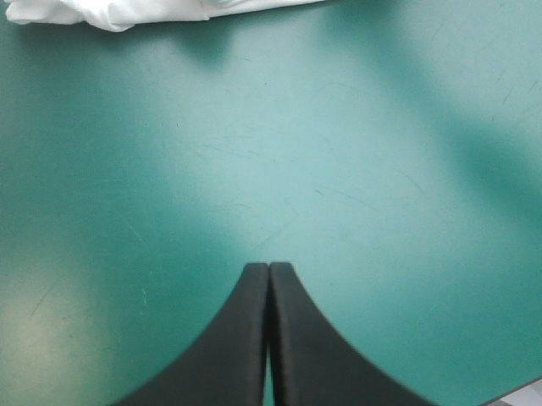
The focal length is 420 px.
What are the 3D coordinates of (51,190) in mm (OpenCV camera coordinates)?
(-154, 6, 302)

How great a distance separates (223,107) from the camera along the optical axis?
32.5 centimetres

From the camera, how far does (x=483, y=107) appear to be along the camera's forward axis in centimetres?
35.1

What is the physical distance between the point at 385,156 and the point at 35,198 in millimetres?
263

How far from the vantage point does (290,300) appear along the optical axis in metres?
0.09

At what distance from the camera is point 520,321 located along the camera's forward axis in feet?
1.04

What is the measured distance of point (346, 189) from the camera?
331mm

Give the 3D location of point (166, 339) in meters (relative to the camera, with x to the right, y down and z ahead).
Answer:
(-0.072, 0.112, 0.300)

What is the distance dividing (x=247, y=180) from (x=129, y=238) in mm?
96

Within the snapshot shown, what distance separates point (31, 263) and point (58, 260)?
0.057 ft

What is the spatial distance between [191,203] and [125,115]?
82 mm

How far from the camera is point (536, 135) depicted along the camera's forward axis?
352mm

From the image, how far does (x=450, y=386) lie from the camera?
1.006ft

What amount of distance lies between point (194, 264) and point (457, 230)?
20.7 centimetres

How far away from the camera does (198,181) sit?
0.32m

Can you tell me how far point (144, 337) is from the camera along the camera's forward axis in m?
0.30

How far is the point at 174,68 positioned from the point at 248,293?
0.26 metres

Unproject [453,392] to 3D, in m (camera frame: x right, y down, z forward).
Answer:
(0.134, 0.152, 0.305)
